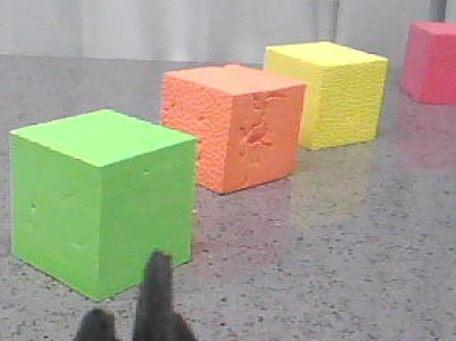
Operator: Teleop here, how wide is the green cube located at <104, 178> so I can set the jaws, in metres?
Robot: Just about 0.082 metres.
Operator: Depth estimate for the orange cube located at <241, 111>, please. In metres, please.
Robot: Around 0.424 metres.
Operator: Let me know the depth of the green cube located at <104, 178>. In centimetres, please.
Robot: About 30.0 centimetres from the camera.
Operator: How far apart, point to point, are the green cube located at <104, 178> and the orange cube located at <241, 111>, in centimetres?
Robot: Straight line: 14.8 centimetres.
